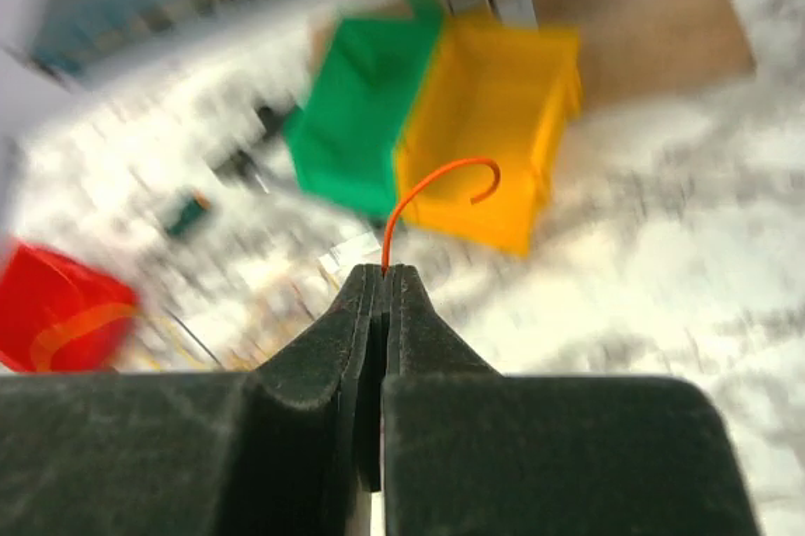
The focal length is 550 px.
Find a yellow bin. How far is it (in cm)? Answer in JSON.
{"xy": [498, 98], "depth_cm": 53.7}
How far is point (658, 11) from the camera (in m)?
0.514
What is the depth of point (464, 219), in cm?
46.7
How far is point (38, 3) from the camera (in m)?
0.381
